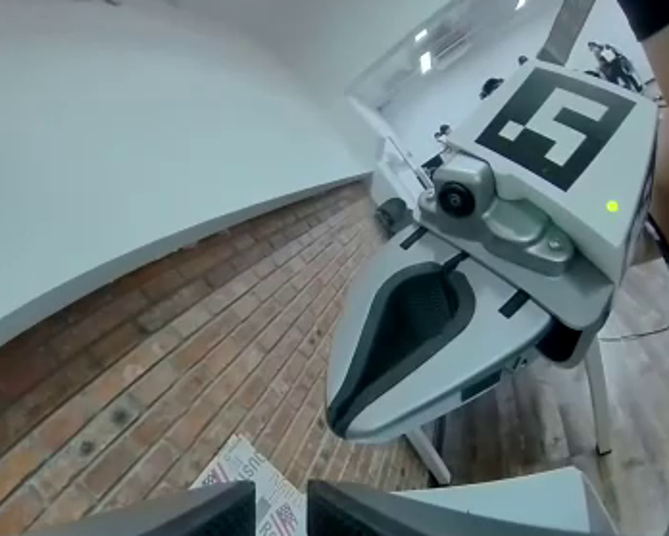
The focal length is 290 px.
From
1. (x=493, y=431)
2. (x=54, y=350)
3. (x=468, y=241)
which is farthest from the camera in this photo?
(x=493, y=431)

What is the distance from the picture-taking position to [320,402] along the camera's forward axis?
868mm

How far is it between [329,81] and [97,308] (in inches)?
106.04

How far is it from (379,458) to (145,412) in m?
0.86

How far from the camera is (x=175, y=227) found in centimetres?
61.2

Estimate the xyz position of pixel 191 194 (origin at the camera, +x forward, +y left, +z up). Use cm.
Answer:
(70.8, 35.8, 20.2)

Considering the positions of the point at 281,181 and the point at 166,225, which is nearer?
the point at 166,225

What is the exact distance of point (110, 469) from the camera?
1.133 ft

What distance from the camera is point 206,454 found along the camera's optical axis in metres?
0.51

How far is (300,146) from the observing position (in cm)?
151.6

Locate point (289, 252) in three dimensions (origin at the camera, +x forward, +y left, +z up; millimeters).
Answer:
(1186, 180, 65)

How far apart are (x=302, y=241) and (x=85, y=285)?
0.95 m

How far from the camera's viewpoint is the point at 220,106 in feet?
3.67

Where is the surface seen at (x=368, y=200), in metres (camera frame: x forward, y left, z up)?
(2.478, -0.278, 0.554)

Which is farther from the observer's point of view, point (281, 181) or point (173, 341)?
point (281, 181)

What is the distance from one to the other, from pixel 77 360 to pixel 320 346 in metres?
0.77

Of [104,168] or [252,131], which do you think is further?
[252,131]

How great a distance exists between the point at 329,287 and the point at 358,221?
2.794 ft

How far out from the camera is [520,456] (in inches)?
42.60

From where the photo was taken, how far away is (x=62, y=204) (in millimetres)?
425

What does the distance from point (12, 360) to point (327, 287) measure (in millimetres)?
1102

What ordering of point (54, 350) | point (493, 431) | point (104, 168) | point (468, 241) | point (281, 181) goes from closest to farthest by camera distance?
1. point (468, 241)
2. point (54, 350)
3. point (104, 168)
4. point (281, 181)
5. point (493, 431)

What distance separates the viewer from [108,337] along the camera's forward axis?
48.8cm
